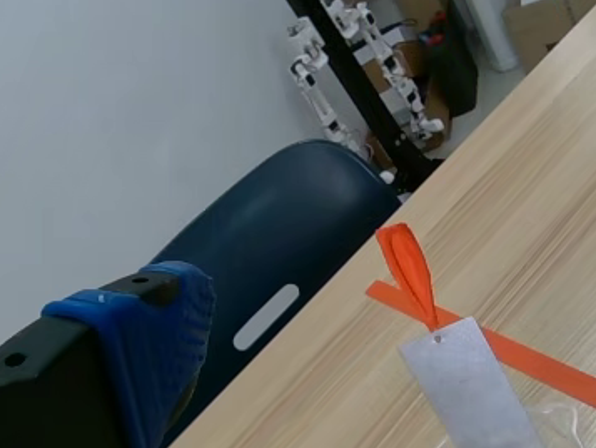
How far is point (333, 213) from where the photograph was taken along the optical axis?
821 millimetres

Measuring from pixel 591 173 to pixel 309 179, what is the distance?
0.354 meters

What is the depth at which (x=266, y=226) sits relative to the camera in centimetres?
82.7

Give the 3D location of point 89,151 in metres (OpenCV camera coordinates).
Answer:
(-0.415, -0.142, 1.398)

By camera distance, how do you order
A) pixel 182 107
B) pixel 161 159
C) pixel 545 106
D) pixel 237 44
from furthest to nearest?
pixel 237 44, pixel 182 107, pixel 161 159, pixel 545 106

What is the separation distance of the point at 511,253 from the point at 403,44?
195.0 cm

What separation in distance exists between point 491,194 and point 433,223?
2.54 inches

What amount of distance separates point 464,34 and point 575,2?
57.4 cm

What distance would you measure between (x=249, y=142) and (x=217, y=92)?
0.149 meters

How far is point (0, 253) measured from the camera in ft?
3.816

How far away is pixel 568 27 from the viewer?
2.148 meters

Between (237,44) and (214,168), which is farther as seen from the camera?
(237,44)

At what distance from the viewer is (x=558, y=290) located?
1.605ft

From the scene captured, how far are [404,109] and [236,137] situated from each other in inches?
28.25

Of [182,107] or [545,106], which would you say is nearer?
[545,106]

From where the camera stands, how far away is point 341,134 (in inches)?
80.24

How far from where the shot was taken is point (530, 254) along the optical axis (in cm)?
53.9

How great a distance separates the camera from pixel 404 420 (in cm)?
48.3

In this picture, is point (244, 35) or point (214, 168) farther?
point (244, 35)

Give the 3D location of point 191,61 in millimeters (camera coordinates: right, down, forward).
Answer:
(-263, -404, 1747)

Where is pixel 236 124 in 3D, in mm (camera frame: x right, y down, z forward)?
(-158, -257, 1801)

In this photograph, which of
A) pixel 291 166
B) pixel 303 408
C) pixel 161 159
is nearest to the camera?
pixel 303 408

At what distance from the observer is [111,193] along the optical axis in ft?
4.593
